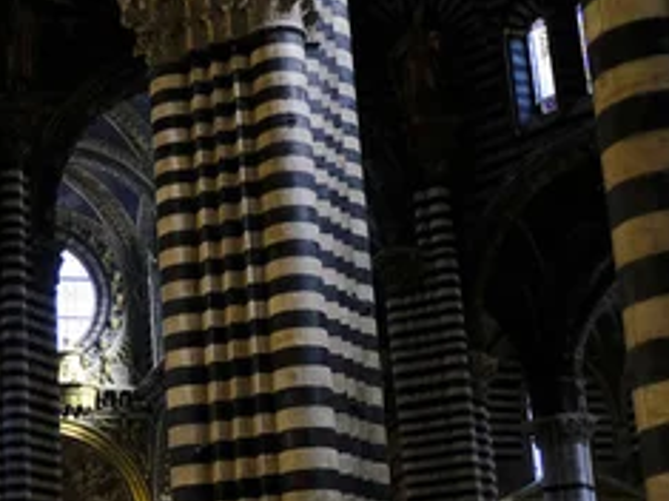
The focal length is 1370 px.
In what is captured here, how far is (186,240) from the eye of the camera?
564 inches

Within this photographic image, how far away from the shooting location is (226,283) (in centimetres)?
1395

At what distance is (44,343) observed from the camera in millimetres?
26266

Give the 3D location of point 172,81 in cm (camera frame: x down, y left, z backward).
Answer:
(-182, 176, -1490)

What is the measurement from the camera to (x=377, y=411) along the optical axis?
14031 mm

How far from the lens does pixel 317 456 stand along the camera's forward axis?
12915 millimetres

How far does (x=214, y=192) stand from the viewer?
14313 mm

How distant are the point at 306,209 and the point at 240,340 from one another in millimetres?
1467

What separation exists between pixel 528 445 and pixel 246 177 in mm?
22033

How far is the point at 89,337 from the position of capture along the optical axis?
35.6 meters

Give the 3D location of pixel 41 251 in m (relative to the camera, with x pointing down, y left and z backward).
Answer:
(0.00, 5.86, -27.10)

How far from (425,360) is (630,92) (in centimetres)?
1974

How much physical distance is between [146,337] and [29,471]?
36.3 ft

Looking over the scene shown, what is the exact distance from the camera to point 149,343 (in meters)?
35.6

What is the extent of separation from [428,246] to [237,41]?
44.9 ft

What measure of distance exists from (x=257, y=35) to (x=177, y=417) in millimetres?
4042

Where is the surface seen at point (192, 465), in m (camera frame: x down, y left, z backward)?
(2.14, 1.41, -13.50)

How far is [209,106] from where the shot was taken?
14.6 m
